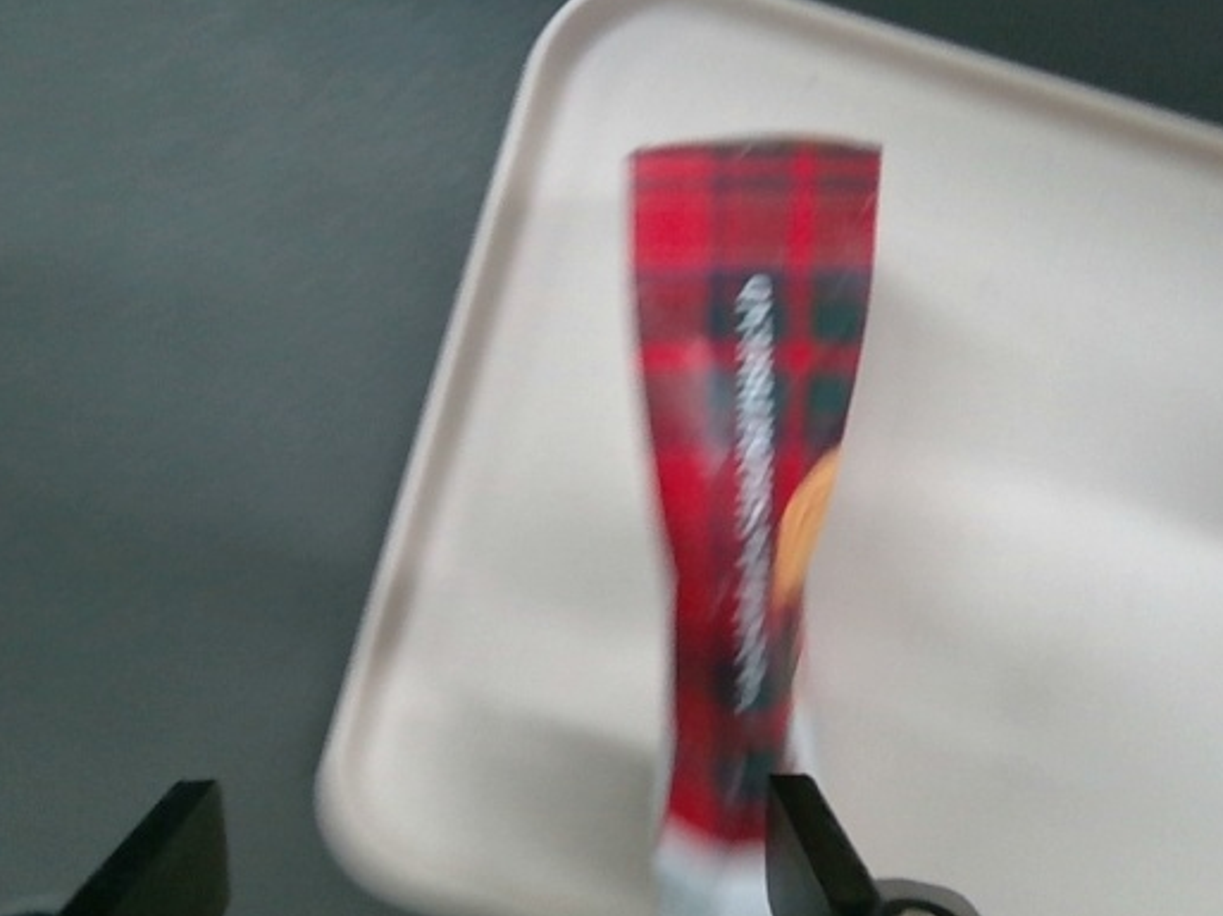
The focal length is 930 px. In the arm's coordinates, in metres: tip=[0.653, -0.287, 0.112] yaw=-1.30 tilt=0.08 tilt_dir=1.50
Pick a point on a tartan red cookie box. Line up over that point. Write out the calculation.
Tartan red cookie box: pixel (754, 478)
Where the gripper would land: (541, 618)
Gap right in the picture ≈ 0.046 m
Gap up in the picture ≈ 0.054 m
Picture right, in the arm's axes = (cos(yaw), sin(yaw)) = (cos(-1.30), sin(-1.30)) = (0.267, -0.964)
Picture up, in the arm's axes = (-sin(yaw), cos(yaw)) = (0.964, 0.267)
Move = gap right × picture right + gap up × picture up = 0.046 × (0.267, -0.964) + 0.054 × (0.964, 0.267) = (0.064, -0.030) m
Goal = tip + move = (0.653, -0.287) + (0.064, -0.030) = (0.717, -0.317) m
Distance to move = √(0.064² + (-0.030)²) = 0.071 m
Lined up already (within 0.02 m)? 0.071 ≥ 0.02, so no
